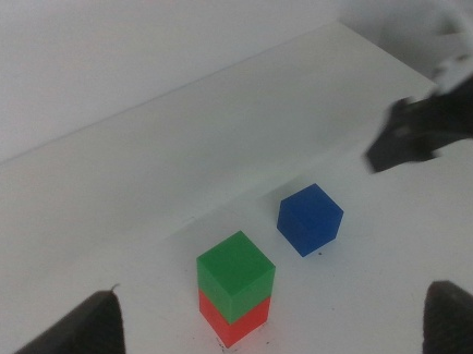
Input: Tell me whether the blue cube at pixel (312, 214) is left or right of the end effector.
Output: right
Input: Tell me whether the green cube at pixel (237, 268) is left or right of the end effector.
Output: left
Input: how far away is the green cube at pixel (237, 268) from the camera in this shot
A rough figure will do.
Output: 42 cm
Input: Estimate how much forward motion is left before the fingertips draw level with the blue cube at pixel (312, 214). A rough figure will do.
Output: 38 cm
